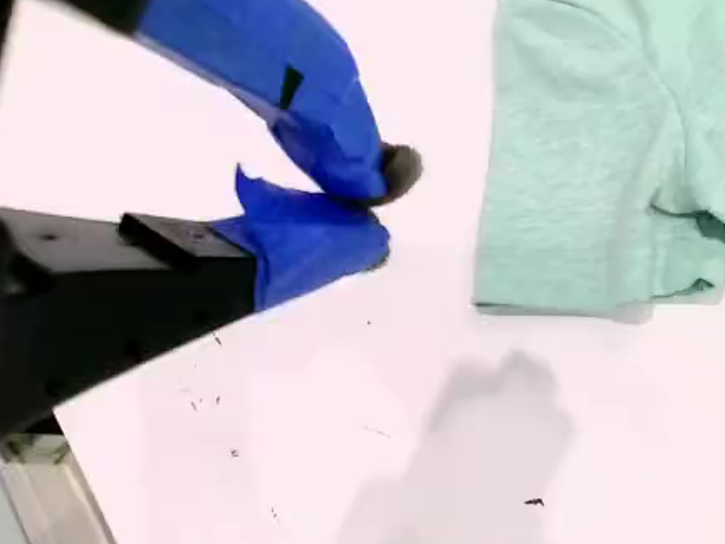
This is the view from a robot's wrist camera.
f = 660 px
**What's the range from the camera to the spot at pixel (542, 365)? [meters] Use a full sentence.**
The spot at pixel (542, 365) is at a depth of 0.172 meters.

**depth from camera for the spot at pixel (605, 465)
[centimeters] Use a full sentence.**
Looking through the camera, the spot at pixel (605, 465) is about 15.6 centimeters away.

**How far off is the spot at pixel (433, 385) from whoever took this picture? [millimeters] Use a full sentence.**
The spot at pixel (433, 385) has a depth from the camera of 193 millimeters.

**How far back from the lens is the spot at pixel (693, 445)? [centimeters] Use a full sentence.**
Looking through the camera, the spot at pixel (693, 445) is about 14.4 centimeters away.

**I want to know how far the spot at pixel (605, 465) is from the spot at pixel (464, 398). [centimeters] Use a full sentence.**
The direct distance between the spot at pixel (605, 465) and the spot at pixel (464, 398) works out to 4.4 centimeters.

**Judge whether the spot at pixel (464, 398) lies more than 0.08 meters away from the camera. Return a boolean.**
True

